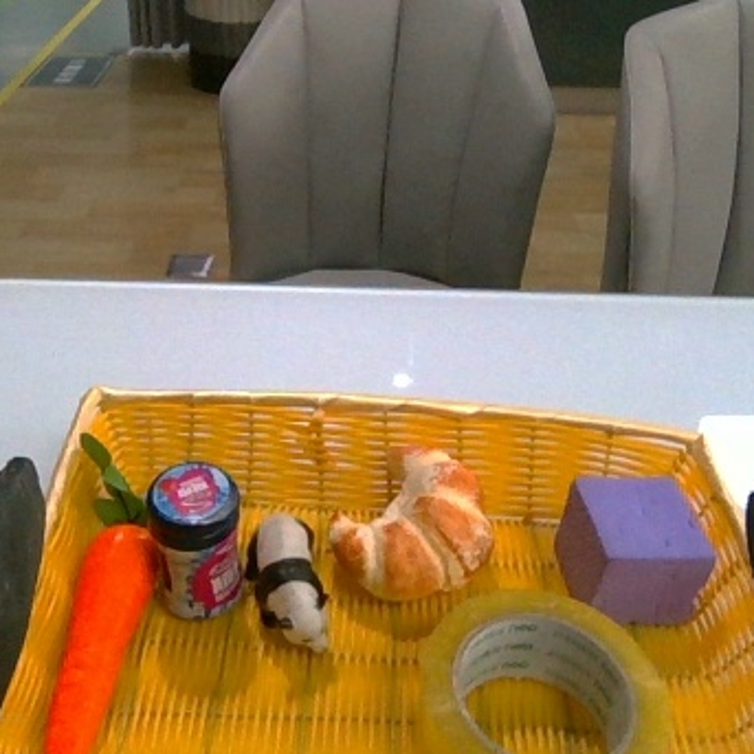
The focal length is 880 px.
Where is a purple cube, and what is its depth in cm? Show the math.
Position in the image: (638, 557)
Opposite edges: (557, 550), (713, 550)
Apparent span = 713 − 557 = 156 px
Actual span ≈ 8.6 cm
Distance from the camera = focal length × actual span / apparent span = 880 × 8.6 / 156 = 48.5 cm
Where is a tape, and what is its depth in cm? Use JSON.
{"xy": [524, 634], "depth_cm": 43.2}
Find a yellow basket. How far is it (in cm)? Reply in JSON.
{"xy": [231, 726], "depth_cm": 42.9}
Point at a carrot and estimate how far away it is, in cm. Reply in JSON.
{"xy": [115, 583], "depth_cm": 45.1}
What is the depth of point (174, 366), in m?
0.72
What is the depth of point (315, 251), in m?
1.22
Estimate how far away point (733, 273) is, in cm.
111.3
